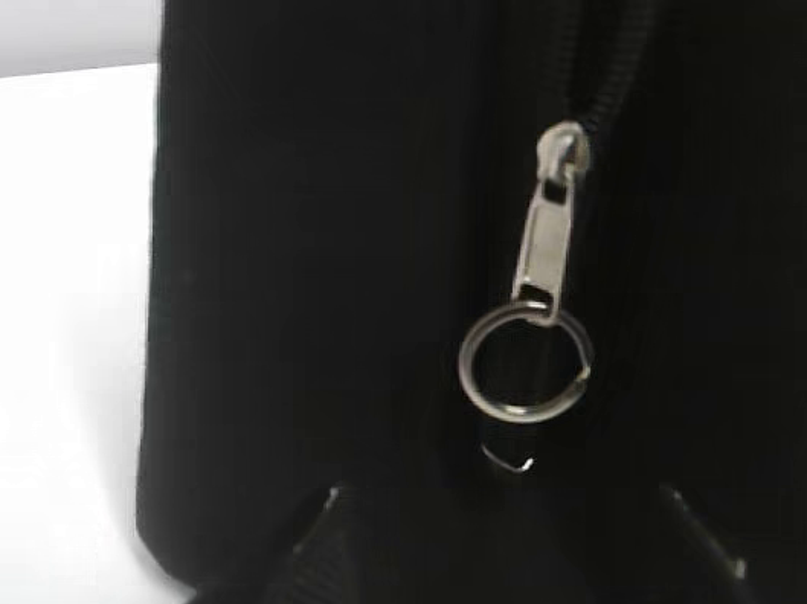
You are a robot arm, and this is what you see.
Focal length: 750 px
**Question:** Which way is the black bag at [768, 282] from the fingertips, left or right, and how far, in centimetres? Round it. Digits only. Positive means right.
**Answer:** 4

